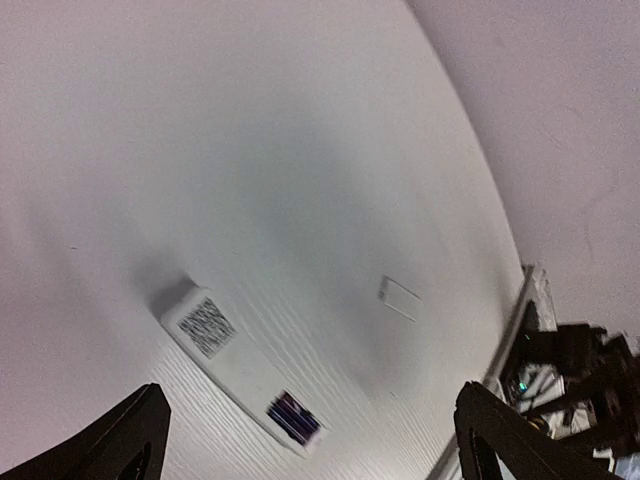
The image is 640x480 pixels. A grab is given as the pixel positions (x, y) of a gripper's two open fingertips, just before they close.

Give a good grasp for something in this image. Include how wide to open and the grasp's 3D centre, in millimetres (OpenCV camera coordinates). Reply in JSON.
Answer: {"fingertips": [[219, 411], [273, 351]], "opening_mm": 58, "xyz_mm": [-43, 100, 215]}

